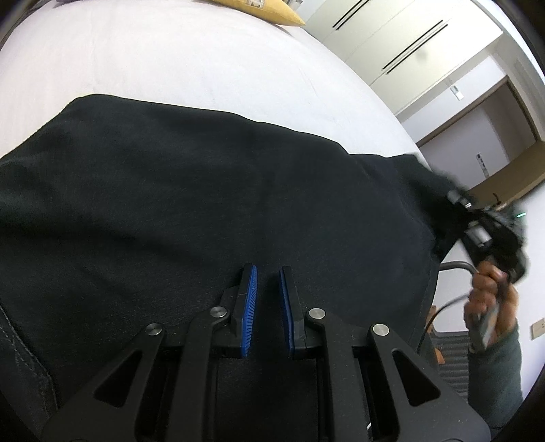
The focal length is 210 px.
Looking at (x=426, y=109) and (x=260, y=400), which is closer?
(x=260, y=400)

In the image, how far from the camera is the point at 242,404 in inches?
3.40

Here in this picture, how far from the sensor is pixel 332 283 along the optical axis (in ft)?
0.481

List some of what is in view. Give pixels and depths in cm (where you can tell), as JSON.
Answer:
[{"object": "white bed", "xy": [170, 58]}, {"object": "black pants", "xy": [204, 190], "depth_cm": 12.9}, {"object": "doorway", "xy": [484, 126]}]

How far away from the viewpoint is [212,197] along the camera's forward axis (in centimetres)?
13.0

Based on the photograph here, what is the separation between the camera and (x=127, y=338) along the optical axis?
0.079 meters

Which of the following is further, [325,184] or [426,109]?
[426,109]

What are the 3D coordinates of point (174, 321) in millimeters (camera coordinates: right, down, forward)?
(-49, 50, 94)

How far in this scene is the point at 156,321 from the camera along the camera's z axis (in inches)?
3.56

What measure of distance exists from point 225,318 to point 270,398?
7.0 cm

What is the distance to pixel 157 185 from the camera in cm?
11.4

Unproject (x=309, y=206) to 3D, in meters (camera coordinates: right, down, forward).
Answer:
(0.031, -0.014, 0.162)

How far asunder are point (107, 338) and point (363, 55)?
3114 millimetres

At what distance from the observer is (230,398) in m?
0.087

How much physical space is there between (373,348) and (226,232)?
0.332ft

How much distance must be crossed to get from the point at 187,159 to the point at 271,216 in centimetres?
6.9

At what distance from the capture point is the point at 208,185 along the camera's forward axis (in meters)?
0.131

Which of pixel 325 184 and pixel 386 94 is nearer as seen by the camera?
pixel 325 184
